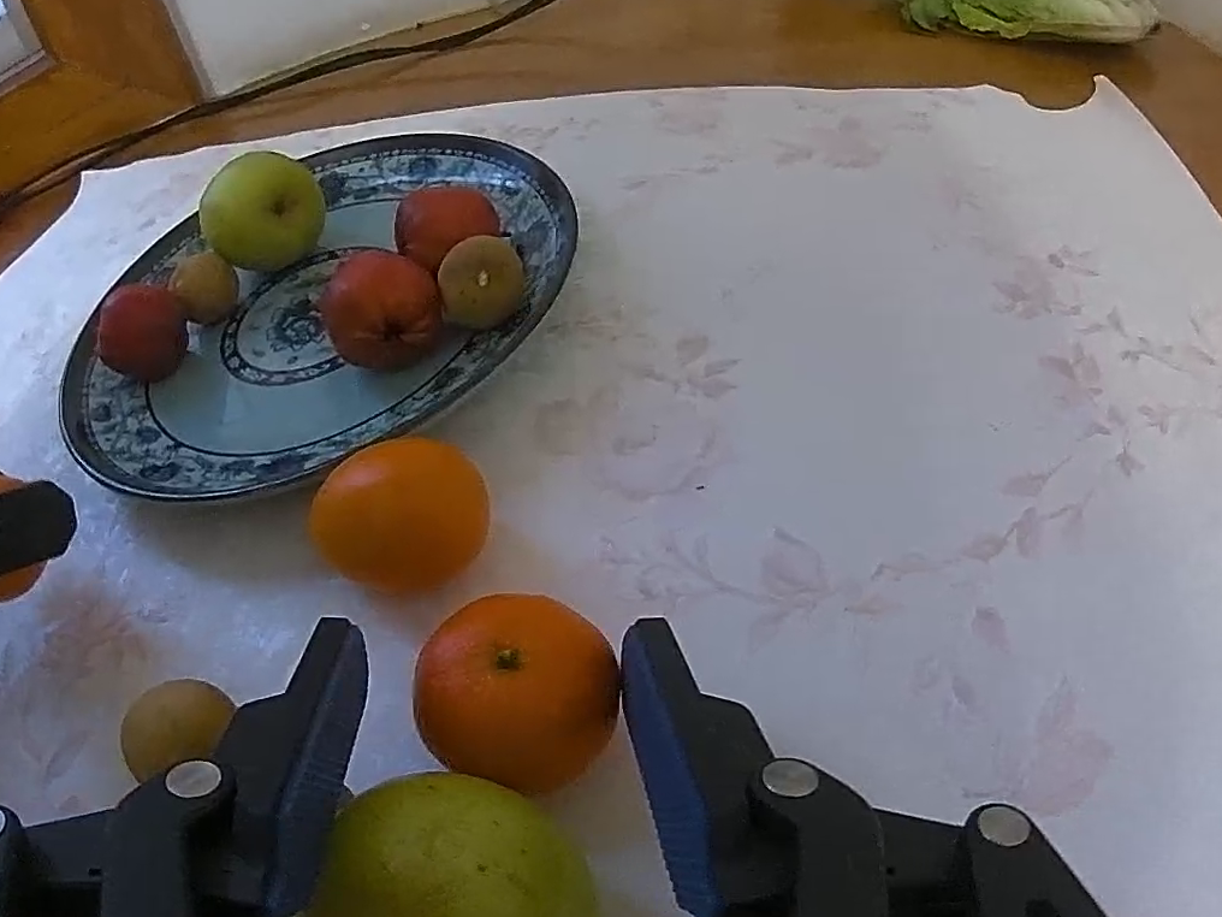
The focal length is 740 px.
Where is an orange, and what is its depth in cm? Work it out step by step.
Pixel: (399, 516)
Edges: (344, 575), (464, 455)
Size in the image = sqrt((464 - 344)**2 + (575 - 455)**2) = 170 px
Real size ~ 3.5 cm
Depth = focal length * real size / size in the image = 740 * 3.5 / 170 = 15.2 cm
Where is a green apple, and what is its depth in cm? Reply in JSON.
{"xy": [266, 202], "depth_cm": 22.6}
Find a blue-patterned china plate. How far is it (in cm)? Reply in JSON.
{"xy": [259, 408], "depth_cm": 20.5}
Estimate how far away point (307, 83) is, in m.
0.437
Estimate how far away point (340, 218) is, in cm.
26.4
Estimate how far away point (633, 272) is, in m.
0.216
